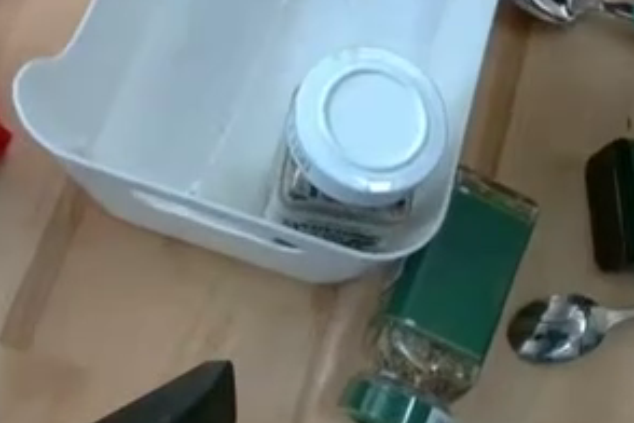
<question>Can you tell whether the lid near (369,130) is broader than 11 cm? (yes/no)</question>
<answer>No.</answer>
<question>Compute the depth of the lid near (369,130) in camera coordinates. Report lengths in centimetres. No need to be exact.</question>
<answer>About 20 cm.</answer>
